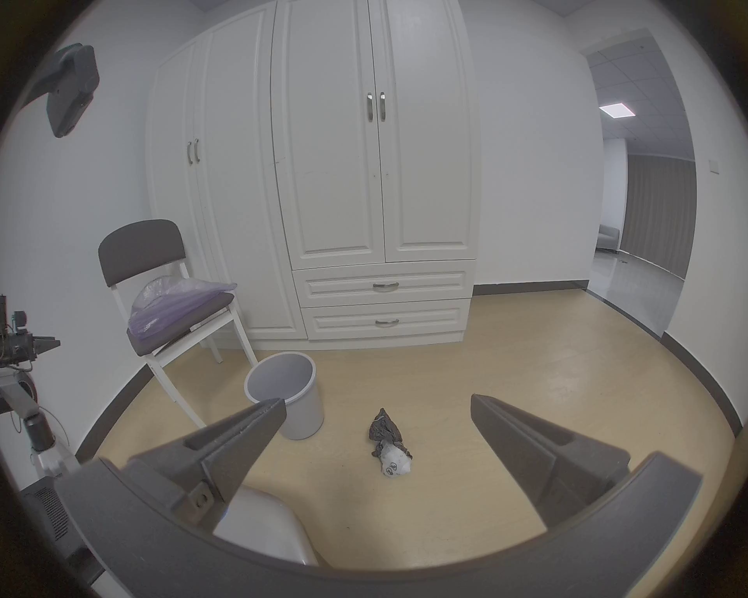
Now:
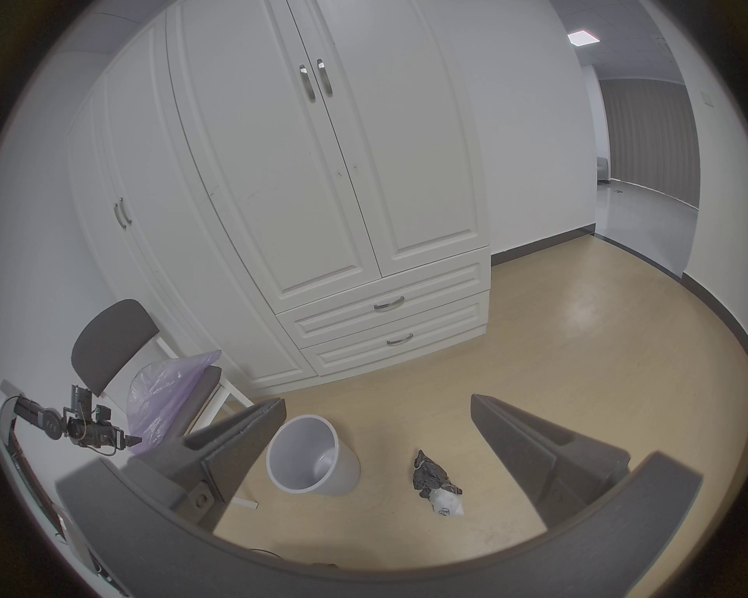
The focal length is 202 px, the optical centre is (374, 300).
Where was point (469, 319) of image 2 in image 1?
[449, 321]
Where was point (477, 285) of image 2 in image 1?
[460, 291]
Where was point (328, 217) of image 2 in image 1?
[357, 204]
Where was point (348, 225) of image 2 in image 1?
[370, 214]
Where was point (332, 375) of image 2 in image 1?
[320, 342]
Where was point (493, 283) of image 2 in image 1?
[479, 307]
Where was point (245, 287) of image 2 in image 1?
[276, 240]
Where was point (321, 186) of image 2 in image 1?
[359, 181]
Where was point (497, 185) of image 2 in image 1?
[501, 224]
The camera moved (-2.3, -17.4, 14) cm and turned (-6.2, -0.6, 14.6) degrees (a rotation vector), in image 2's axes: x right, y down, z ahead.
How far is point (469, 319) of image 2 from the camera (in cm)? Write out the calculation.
Match in image 1: (449, 321)
Lens distortion: small
Without the rotation = (449, 321) rotated by (6.2, 0.6, -14.6) degrees = (451, 279)
Parallax in y = 279 - 319 = -40 px
Pixels from centre = 279 - 300 = -21 px
Depth = (focal length × move down - pixels from centre × move ahead) / parallax = (202 × (-17.4) - (-21) × 14) / (-40) = (-3514.8 - (-294)) / (-40) = -3220.8 / (-40) = 80.5 cm
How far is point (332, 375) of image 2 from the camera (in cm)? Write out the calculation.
Match in image 1: (320, 342)
Lens distortion: small
Without the rotation = (320, 342) rotated by (6.2, 0.6, -14.6) degrees = (333, 331)
Parallax in y = 331 - 375 = -44 px
Pixels from centre = 331 - 300 = 31 px
Depth = (focal length × move down - pixels from centre × move ahead) / parallax = (202 × (-17.4) - 31 × 14) / (-44) = (-3514.8 - 434) / (-44) = -3948.8 / (-44) = 89.7 cm
